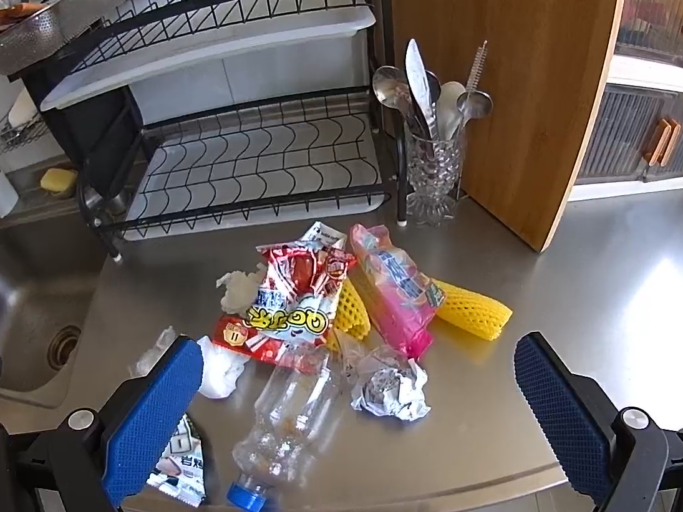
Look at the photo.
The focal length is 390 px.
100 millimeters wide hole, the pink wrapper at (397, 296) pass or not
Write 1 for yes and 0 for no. 1
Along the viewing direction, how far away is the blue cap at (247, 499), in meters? That's 0.240 meters.
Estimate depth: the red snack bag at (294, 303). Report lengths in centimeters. The depth is 35.7 centimeters.
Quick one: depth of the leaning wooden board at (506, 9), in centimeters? Close to 30.2 centimeters.
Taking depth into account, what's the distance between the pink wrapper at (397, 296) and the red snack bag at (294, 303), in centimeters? Best guess: 9.8 centimeters.
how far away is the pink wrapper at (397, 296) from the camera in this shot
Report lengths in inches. The camera is 14.3 inches from the pink wrapper at (397, 296).
